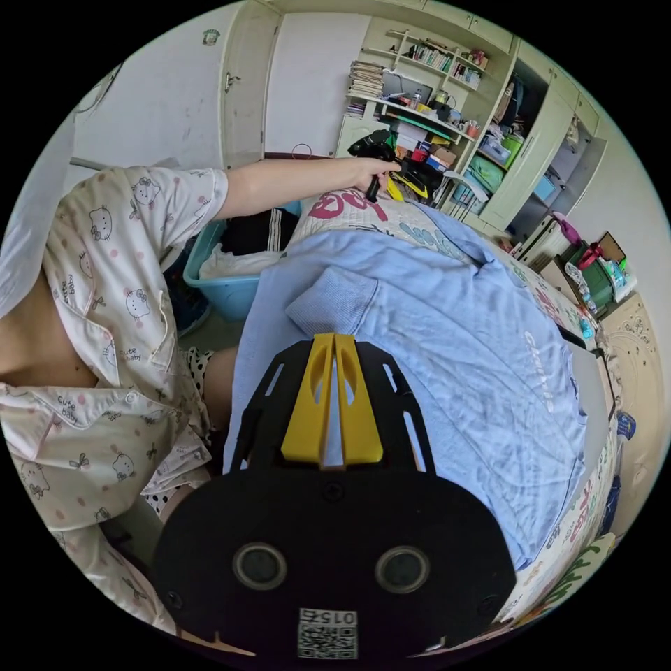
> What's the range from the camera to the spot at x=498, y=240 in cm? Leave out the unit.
173.4
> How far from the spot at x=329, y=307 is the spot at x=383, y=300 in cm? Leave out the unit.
6.2
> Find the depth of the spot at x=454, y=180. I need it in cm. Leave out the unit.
128.7
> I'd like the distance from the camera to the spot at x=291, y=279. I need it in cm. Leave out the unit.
21.4
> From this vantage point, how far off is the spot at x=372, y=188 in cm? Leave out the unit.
32.9
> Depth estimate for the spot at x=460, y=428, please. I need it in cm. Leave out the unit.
16.5
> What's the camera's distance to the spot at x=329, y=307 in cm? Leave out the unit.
18.9
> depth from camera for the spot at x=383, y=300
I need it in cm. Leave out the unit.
20.8
